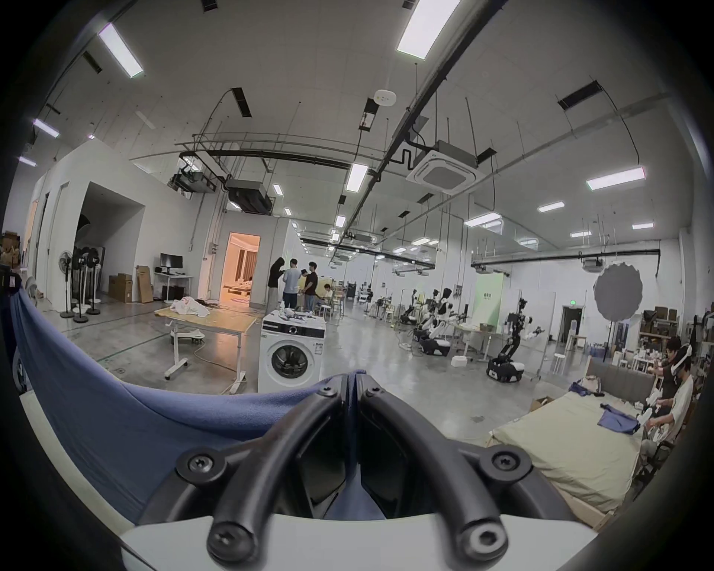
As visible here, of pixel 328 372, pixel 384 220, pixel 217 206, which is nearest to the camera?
pixel 328 372

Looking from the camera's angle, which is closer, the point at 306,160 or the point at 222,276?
the point at 306,160

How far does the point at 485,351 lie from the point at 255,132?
8492 millimetres

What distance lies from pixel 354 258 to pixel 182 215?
638.0 cm

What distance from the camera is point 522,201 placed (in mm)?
5543

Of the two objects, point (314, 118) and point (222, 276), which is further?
point (222, 276)

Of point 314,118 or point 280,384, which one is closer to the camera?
point 280,384

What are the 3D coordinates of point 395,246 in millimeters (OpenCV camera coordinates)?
(1625, -1656, 8674)

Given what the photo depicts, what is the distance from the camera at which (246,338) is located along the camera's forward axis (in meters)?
3.514

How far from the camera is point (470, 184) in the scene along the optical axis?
2.983m

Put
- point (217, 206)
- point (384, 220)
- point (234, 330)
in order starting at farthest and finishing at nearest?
point (384, 220)
point (217, 206)
point (234, 330)

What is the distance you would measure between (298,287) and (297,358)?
3.860 meters

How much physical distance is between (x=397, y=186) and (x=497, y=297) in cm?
521.9

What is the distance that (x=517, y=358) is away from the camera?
3.610m

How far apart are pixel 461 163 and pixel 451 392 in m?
3.366

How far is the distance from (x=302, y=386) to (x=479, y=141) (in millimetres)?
6117

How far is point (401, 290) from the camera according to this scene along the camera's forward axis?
824.7 centimetres

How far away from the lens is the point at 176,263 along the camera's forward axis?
14.606 feet

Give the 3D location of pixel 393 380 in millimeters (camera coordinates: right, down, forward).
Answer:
(540, 1410, 2932)

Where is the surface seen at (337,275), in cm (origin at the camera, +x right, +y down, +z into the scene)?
(-79.3, -43.0, 833.8)

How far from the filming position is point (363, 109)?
3.821 metres

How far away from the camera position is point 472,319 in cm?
500.2

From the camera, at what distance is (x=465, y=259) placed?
670.5 centimetres
